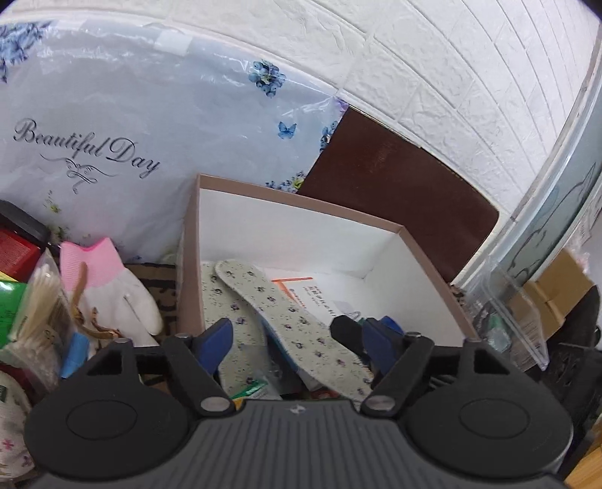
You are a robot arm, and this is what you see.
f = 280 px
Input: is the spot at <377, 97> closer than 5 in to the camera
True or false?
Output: false
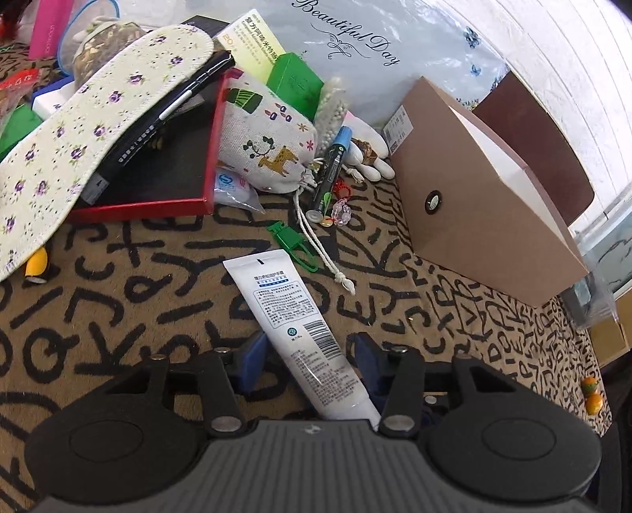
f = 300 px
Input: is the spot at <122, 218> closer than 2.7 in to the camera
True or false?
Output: false
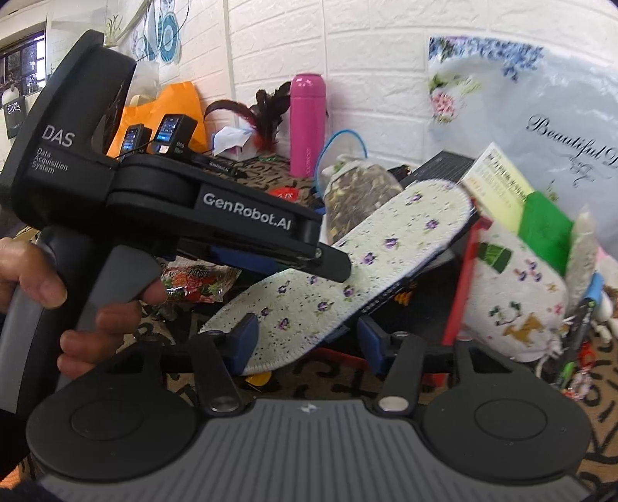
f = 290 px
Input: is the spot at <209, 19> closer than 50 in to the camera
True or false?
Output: true
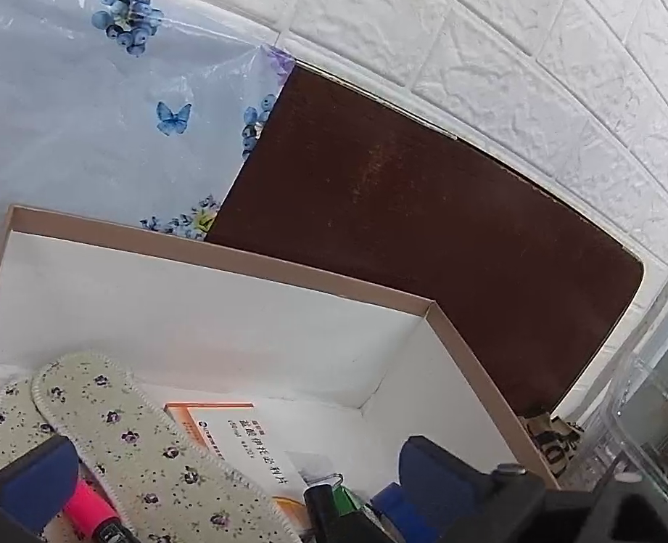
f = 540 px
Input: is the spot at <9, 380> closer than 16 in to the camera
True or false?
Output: true
